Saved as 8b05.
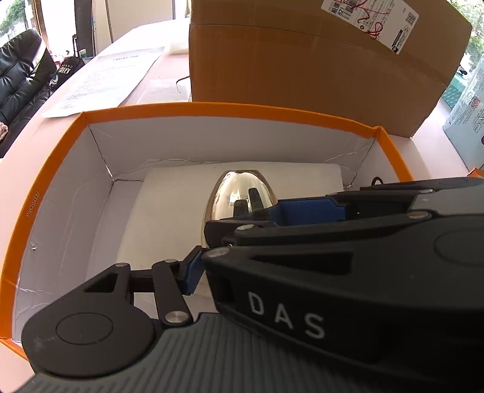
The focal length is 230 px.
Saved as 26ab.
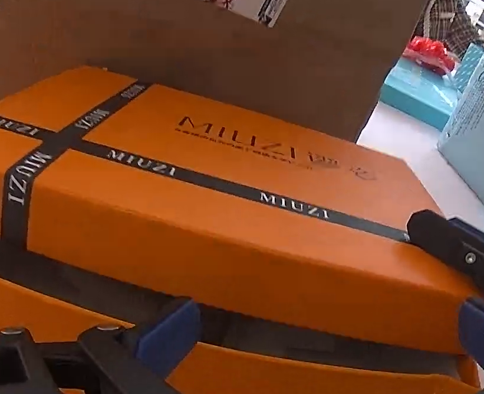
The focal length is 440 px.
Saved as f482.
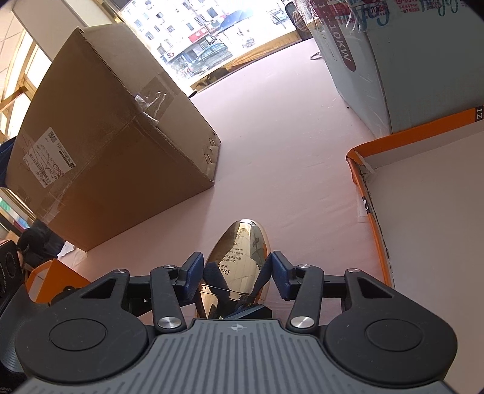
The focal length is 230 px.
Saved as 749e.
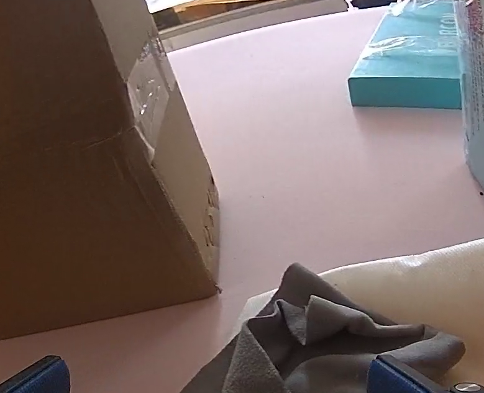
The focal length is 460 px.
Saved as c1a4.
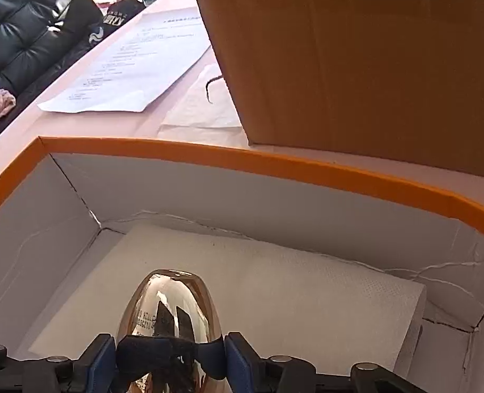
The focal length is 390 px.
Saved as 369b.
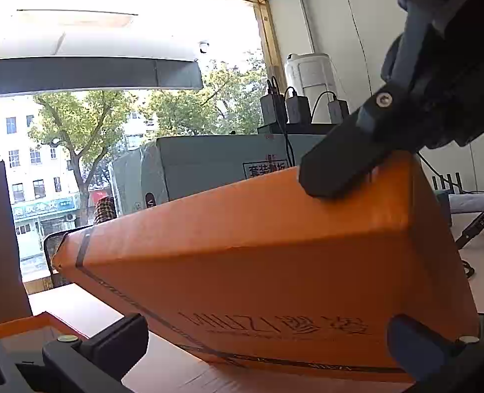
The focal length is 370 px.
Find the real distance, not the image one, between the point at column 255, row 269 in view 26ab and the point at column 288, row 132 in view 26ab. It comes to 6.3 in.
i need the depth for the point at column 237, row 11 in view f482 The point at column 237, row 11 in view f482 sits about 99.2 in away.
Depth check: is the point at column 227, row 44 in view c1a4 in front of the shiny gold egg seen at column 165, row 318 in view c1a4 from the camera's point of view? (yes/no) No
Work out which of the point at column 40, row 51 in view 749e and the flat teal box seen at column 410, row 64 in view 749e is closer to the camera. The point at column 40, row 51 in view 749e is nearer.
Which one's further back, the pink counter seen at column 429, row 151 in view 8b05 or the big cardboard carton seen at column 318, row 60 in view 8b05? The pink counter is deeper.
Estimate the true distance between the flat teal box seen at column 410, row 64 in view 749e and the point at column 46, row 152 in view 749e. That's roughly 15.9 in.
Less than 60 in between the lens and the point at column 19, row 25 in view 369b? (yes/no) No
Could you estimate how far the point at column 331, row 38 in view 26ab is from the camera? Around 15.6 in.
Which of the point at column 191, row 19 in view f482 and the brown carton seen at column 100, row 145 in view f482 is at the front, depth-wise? It looks like the brown carton seen at column 100, row 145 in view f482 is nearer.
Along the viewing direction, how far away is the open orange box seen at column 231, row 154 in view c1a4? Roughly 7.5 in.
